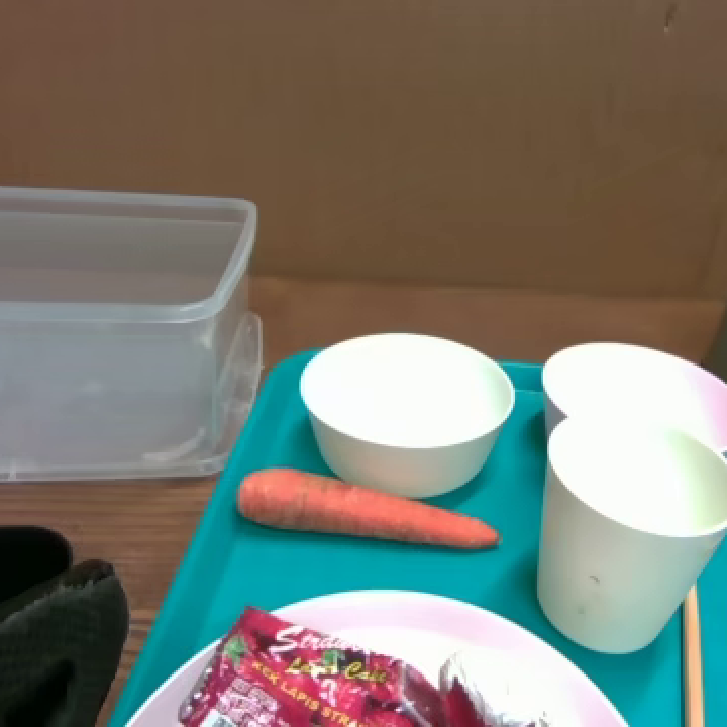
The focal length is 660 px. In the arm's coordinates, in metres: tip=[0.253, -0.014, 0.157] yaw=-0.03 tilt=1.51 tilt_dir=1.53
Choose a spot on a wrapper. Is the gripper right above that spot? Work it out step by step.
Wrapper: pixel (338, 669)
Where the gripper would land: below the image
Error right in the image ≈ -0.022 m
Error up in the image ≈ 0.088 m
Image right, in the arm's axes = (cos(yaw), sin(yaw)) = (cos(-0.03), sin(-0.03)) = (1.000, -0.030)
Image up, in the arm's axes = (-sin(yaw), cos(yaw)) = (0.030, 1.000)
Move = error right × image right + error up × image up = -0.022 × (1.000, -0.030) + 0.088 × (0.030, 1.000) = (-0.019, 0.089) m
Target = tip + move = (0.253, -0.014) + (-0.019, 0.089) = (0.234, 0.075) m
Length of the move = √((-0.019)² + 0.089²) = 0.091 m
Lined up (within 0.02 m)? 0.091 ≥ 0.02, so no
